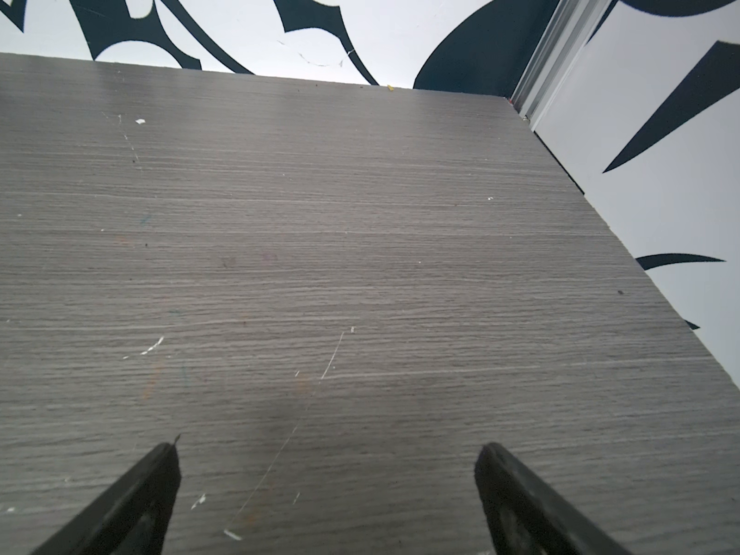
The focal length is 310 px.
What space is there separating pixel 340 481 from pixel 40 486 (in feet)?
0.39

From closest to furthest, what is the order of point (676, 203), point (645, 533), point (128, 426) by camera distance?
point (128, 426) < point (645, 533) < point (676, 203)

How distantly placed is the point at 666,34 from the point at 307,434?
0.44 m

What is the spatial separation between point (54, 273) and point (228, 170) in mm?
132

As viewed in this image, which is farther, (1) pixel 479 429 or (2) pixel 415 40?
(2) pixel 415 40

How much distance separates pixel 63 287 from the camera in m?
0.15

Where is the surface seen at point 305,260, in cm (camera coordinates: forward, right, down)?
(20.1, -4.4, -1.0)

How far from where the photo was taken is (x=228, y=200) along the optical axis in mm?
219

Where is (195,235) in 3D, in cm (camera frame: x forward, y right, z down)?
(19.4, -11.7, -2.6)

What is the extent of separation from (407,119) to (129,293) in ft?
0.99

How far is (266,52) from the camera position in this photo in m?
0.36

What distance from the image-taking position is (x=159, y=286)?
0.17 meters

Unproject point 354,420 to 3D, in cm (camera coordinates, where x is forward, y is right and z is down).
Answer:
(15.0, -0.9, 6.5)

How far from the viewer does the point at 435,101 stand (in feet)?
1.26

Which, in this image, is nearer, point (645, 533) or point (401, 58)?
point (645, 533)

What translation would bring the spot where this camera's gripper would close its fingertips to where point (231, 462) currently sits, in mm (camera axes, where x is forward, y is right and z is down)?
(34, -46, 24)

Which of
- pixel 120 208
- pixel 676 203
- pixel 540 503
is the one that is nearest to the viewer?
pixel 540 503

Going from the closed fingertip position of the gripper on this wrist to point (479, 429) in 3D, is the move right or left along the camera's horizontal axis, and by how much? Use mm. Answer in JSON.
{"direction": "right", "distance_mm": 66}

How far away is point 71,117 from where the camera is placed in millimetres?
242

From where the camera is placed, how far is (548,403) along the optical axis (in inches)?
7.10

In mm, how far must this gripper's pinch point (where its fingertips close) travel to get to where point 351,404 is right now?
62

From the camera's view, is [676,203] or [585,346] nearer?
[585,346]

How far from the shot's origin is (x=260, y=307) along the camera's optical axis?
0.17 m

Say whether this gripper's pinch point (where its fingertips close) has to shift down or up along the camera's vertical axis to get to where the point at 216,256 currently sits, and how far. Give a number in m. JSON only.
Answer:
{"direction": "up", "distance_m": 0.064}

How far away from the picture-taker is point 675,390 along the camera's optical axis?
205mm

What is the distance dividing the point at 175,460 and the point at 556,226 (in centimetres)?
29.8

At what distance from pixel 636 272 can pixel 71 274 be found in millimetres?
384
